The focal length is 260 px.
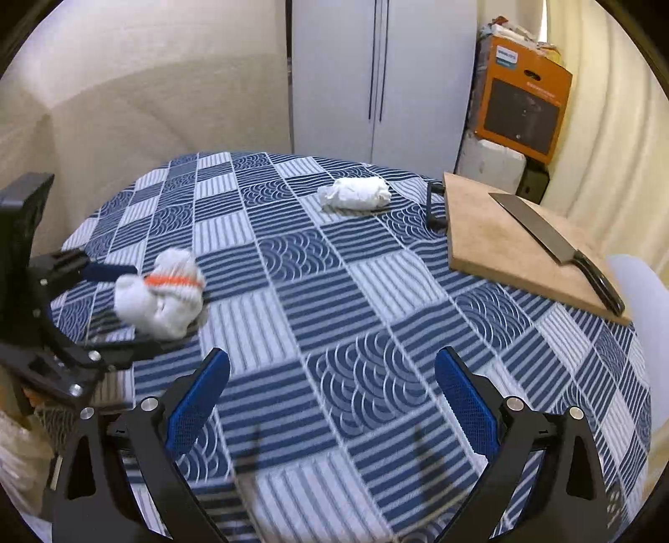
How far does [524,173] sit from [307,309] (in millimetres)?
1348

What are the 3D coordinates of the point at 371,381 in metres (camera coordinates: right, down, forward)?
(0.031, 0.074, 0.175)

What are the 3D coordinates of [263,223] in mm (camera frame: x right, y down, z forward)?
(-81, -70, 309)

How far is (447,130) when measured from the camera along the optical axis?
44.48 inches

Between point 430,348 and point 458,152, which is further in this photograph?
point 458,152

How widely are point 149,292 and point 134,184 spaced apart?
1.435 feet

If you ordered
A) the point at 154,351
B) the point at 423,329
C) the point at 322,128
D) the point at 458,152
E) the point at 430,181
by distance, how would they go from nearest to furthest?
the point at 154,351 < the point at 423,329 < the point at 430,181 < the point at 458,152 < the point at 322,128

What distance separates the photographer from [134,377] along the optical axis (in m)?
0.163

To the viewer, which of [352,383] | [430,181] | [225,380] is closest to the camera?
[225,380]

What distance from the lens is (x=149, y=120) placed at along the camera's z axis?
0.392m

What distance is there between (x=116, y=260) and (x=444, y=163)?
5.054 ft

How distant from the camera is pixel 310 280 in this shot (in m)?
0.242

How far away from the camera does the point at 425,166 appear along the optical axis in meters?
1.326

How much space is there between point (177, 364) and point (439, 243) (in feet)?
0.987

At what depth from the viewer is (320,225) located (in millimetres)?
304

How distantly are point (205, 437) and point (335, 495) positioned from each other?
0.096 metres

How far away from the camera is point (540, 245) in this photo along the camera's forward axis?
268 millimetres

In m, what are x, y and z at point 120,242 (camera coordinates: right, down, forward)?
(-0.312, -0.055, 0.290)

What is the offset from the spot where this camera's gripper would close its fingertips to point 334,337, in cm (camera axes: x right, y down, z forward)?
(0.4, 1.0, 7.2)

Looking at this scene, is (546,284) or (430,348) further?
(546,284)

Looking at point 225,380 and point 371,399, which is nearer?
point 225,380

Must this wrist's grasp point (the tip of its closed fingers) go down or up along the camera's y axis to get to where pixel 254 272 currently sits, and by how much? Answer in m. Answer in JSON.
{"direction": "up", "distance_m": 0.043}

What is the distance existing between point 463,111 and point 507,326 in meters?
1.368

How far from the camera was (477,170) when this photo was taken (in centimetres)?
99.4

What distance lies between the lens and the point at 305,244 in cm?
27.8

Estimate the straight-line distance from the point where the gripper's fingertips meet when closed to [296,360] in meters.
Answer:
0.067

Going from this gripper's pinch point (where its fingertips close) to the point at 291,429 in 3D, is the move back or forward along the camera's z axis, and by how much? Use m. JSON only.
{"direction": "forward", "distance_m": 0.021}
